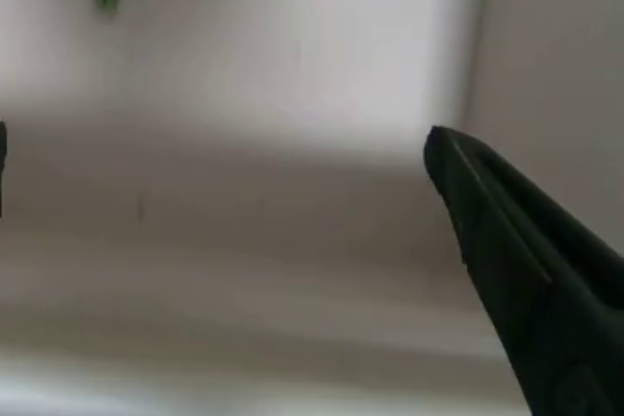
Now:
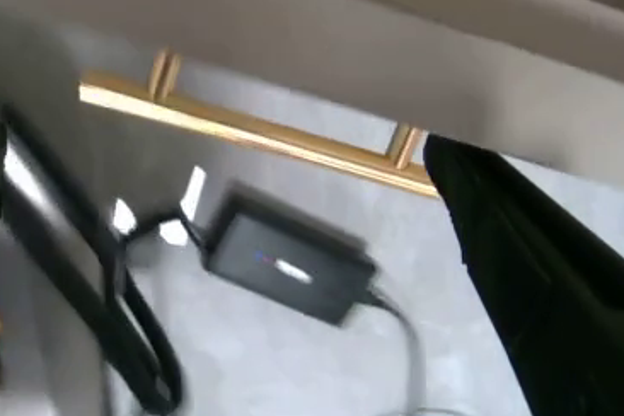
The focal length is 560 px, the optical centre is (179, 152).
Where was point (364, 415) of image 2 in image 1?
out of view
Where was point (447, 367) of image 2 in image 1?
out of view
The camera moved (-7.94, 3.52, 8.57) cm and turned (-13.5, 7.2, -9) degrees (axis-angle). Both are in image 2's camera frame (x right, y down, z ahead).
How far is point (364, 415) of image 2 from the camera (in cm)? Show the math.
Match in image 1: out of view, so can't triangulate
Estimated depth ≈ 84.3 cm
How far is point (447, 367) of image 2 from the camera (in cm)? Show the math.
Match in image 1: out of view, so can't triangulate
Estimated depth ≈ 81.7 cm
